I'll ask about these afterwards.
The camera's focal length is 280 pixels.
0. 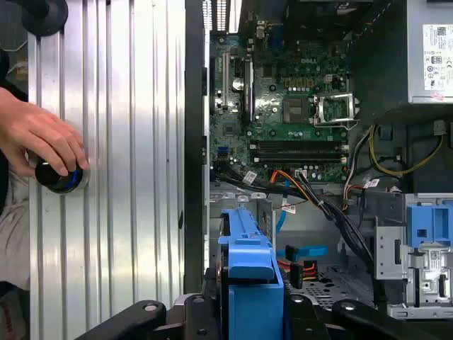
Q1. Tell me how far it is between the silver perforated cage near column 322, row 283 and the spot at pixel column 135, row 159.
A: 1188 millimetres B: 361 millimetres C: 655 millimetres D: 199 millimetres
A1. B

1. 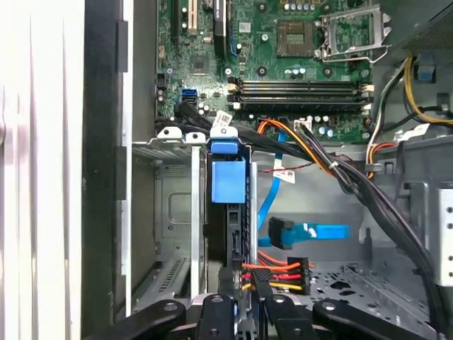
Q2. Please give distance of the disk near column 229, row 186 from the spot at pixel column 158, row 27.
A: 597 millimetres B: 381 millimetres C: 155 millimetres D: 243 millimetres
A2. D

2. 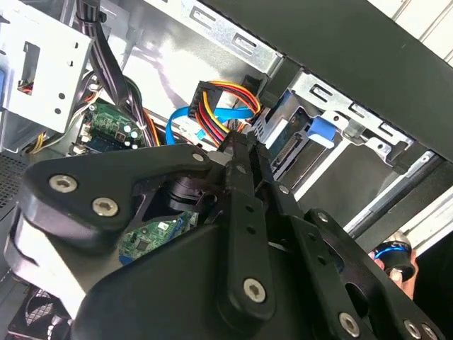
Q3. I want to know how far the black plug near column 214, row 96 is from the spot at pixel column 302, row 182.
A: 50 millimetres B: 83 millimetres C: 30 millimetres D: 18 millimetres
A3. B

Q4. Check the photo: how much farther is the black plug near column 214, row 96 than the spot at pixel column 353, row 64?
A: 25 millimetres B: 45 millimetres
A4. B

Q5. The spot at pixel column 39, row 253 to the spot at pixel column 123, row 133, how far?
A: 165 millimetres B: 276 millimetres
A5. B

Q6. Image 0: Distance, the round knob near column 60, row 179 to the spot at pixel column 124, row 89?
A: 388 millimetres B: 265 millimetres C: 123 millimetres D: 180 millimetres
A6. D

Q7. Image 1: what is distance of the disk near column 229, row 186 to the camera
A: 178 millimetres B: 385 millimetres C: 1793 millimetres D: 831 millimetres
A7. A

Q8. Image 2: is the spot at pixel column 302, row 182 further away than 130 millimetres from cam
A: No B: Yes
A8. B

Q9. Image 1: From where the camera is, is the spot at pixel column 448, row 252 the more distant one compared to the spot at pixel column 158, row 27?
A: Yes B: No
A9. B

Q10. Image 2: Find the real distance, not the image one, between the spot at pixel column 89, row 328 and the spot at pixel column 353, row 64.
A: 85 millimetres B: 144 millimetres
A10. B

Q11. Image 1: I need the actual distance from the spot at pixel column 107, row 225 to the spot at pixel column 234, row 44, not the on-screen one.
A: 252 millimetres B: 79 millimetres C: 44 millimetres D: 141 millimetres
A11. A

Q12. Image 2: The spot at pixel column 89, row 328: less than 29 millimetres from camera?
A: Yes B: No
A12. B

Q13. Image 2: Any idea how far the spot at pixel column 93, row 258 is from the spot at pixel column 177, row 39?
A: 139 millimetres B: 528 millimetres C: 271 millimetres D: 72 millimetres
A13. C

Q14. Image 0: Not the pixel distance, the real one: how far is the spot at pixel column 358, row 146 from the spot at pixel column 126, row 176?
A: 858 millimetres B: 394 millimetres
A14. B

